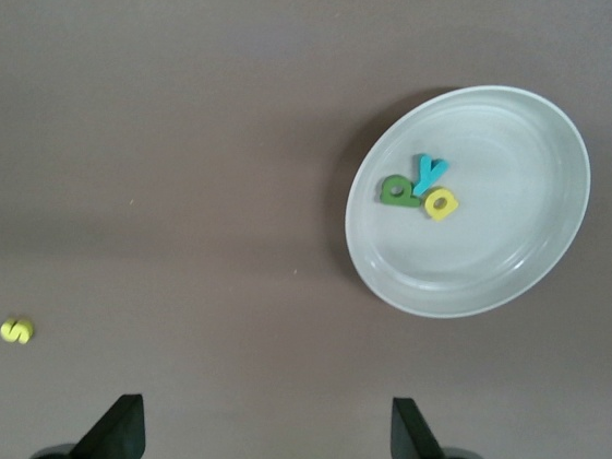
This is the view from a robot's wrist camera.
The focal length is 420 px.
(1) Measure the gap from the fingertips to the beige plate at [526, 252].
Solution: 12.1 in.
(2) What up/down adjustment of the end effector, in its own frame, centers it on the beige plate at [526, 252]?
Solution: 1.4 in up.
